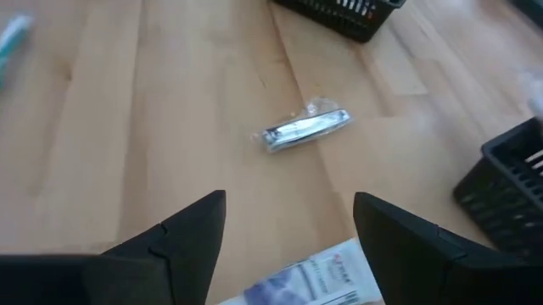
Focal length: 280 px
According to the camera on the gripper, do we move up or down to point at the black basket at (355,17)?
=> up
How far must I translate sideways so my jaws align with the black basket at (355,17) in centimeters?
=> right by 7.6 cm
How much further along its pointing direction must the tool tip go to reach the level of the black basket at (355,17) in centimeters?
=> about 21.1 cm
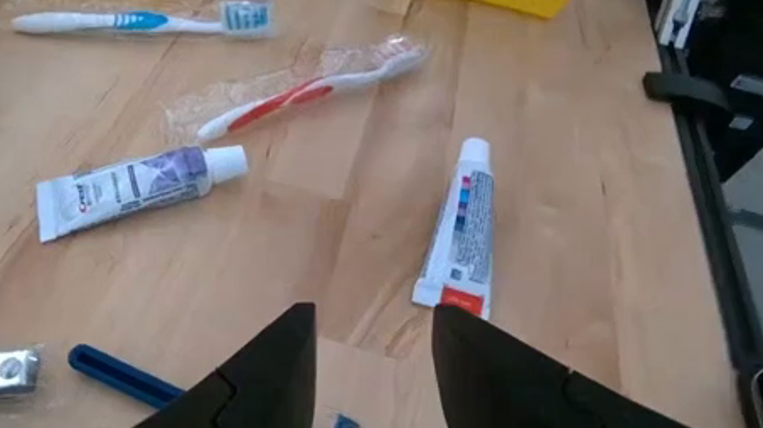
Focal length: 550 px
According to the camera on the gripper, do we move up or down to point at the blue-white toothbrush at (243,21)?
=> up
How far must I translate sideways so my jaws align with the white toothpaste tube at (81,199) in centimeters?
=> left by 12.6 cm
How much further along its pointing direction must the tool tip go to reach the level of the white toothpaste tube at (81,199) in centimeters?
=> about 14.7 cm
